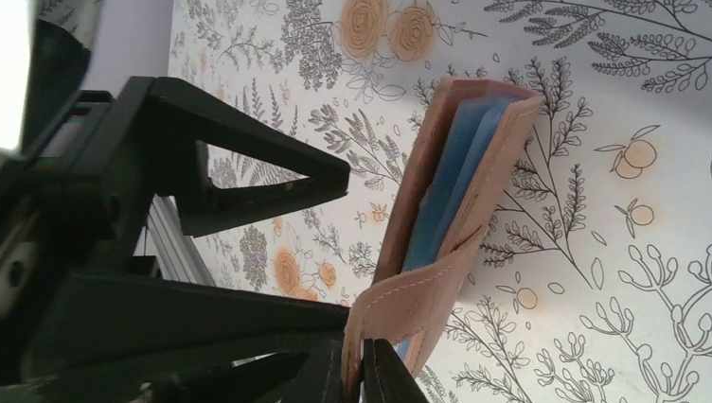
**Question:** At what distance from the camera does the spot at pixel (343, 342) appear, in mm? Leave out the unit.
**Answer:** 87

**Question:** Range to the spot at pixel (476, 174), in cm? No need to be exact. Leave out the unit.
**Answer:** 11

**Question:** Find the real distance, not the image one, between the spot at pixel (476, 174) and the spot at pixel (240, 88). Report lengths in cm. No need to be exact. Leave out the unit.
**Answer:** 30

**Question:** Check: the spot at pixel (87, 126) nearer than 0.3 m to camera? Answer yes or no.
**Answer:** Yes

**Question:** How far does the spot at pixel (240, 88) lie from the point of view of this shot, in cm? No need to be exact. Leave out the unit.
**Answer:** 36

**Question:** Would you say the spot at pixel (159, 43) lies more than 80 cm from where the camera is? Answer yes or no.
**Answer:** No

